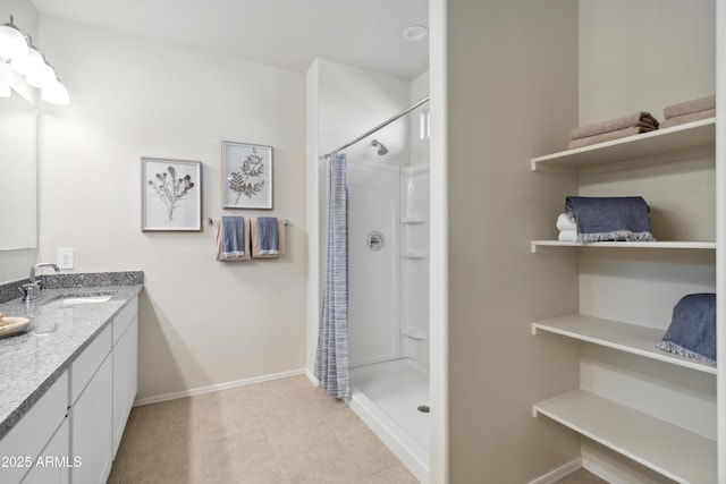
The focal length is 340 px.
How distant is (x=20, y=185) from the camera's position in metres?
2.02

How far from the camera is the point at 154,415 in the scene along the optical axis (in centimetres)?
238

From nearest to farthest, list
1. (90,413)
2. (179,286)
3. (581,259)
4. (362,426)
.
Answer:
(90,413)
(581,259)
(362,426)
(179,286)

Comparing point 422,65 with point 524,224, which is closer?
point 524,224

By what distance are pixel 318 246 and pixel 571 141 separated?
191 cm

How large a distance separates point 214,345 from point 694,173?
311 centimetres

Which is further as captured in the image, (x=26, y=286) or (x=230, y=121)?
(x=230, y=121)

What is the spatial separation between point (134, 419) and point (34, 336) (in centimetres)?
139

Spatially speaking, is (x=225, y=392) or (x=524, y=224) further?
(x=225, y=392)

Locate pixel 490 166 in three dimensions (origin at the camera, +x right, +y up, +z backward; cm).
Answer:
(58, 34, -154)

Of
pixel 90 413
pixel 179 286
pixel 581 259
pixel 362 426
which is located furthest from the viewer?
pixel 179 286

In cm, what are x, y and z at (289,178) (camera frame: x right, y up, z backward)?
(-65, 56, -301)

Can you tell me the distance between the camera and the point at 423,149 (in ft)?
10.1

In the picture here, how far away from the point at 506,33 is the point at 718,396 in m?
1.60

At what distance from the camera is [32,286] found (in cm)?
189

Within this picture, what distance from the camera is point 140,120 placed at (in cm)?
251

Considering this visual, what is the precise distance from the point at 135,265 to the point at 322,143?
169 centimetres

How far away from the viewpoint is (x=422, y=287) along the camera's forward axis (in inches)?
123

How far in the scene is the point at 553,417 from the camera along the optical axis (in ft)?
5.19

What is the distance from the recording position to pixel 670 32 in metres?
1.47

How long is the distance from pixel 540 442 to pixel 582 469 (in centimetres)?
39

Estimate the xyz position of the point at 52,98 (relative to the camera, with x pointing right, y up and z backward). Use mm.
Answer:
(-1855, 862, -2033)

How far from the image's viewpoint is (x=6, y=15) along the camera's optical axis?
1.82 metres
